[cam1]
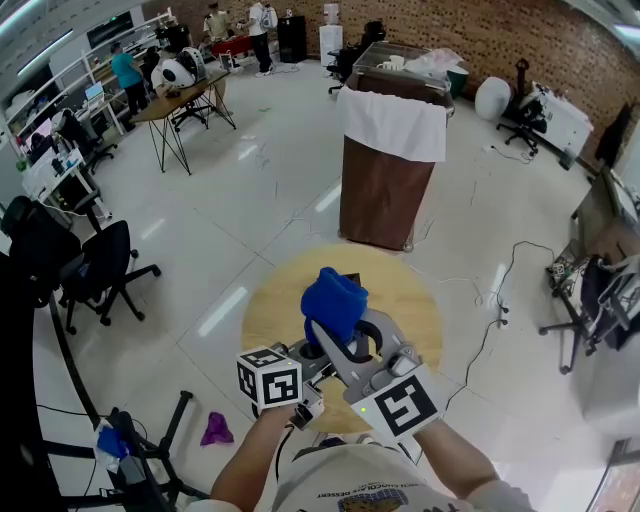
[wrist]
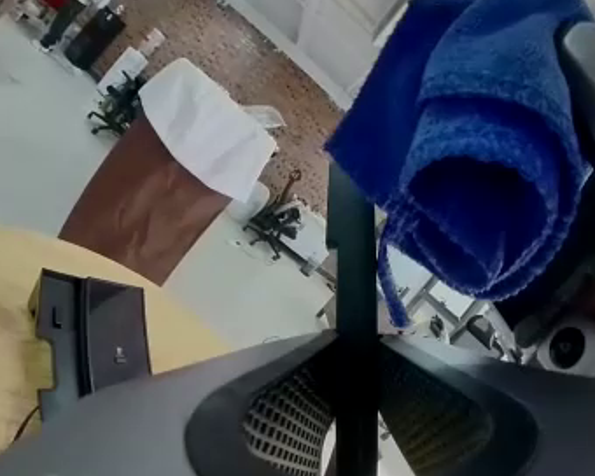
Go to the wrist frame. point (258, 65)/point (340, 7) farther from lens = point (258, 65)
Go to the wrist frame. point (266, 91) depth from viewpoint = 3.90 meters
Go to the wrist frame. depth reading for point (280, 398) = 0.06 meters
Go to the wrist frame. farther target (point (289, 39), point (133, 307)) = point (289, 39)
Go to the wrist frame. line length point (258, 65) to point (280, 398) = 4.73 meters
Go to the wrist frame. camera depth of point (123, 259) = 0.85 meters
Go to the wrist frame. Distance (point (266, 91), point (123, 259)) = 3.88 meters
